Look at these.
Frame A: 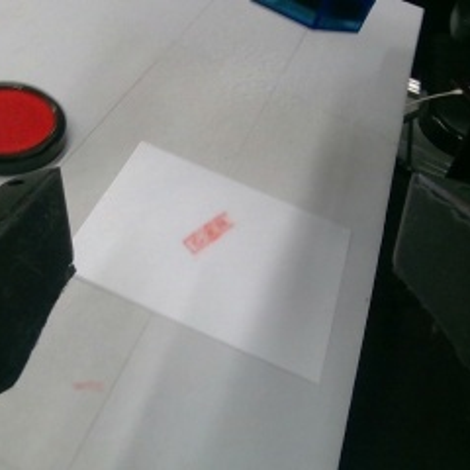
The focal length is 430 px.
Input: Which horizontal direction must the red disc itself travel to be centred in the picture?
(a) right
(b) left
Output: (a)
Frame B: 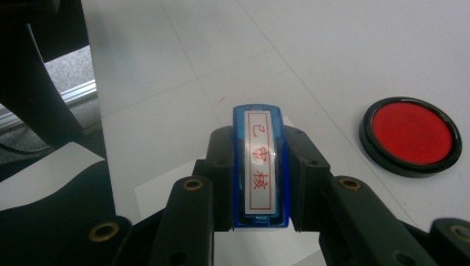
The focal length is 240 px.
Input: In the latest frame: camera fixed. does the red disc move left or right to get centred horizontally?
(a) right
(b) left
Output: (b)
